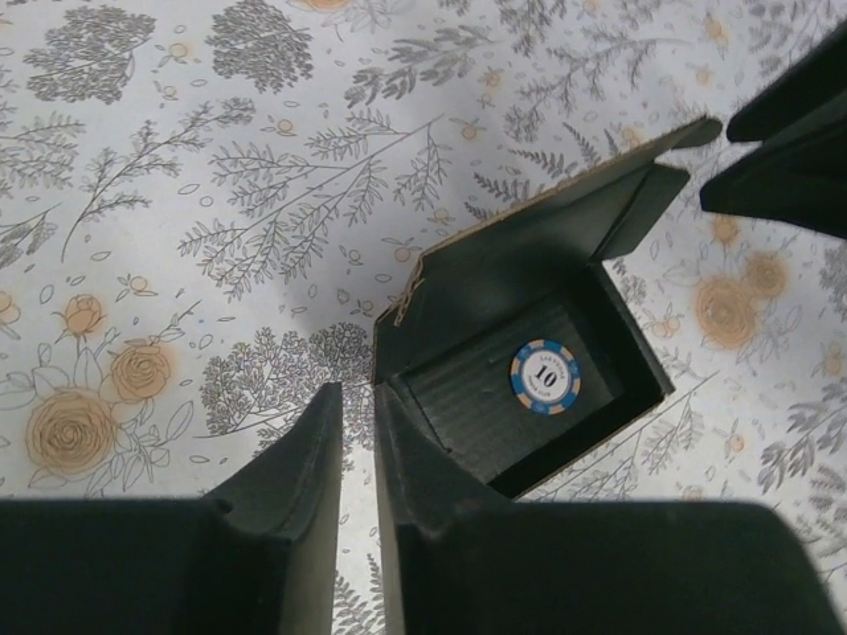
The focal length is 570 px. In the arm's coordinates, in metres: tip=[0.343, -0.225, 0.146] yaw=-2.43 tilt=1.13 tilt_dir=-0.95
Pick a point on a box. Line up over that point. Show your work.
Box: pixel (450, 316)
Going straight down, the gripper lands at: (310, 429)
Error right in the picture: about 0.052 m
Error up in the picture: about 0.044 m
Picture right, in the arm's axes = (cos(yaw), sin(yaw)) = (cos(-2.43), sin(-2.43)) = (-0.757, -0.653)
Picture up, in the arm's axes = (-sin(yaw), cos(yaw)) = (0.653, -0.757)
Move = error right * picture right + error up * picture up = 0.052 * (-0.757, -0.653) + 0.044 * (0.653, -0.757) = (-0.011, -0.067) m
New position = tip + move = (0.343, -0.225) + (-0.011, -0.067) = (0.332, -0.292) m
Length of the move = sqrt((-0.011)^2 + (-0.067)^2) = 0.068 m
Lined up before moving (within 0.02 m)? 0.068 >= 0.02, so no
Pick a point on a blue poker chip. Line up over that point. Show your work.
Blue poker chip: pixel (543, 364)
Going straight down, the gripper lands at: (310, 429)
Error right in the picture: about 0.123 m
Error up in the picture: about 0.035 m
Picture right, in the arm's axes = (cos(yaw), sin(yaw)) = (cos(-2.43), sin(-2.43)) = (-0.757, -0.653)
Picture up, in the arm's axes = (-sin(yaw), cos(yaw)) = (0.653, -0.757)
Move = error right * picture right + error up * picture up = 0.123 * (-0.757, -0.653) + 0.035 * (0.653, -0.757) = (-0.070, -0.107) m
New position = tip + move = (0.343, -0.225) + (-0.070, -0.107) = (0.273, -0.332) m
Length of the move = sqrt((-0.070)^2 + (-0.107)^2) = 0.128 m
Lined up before moving (within 0.02 m)? 0.128 >= 0.02, so no
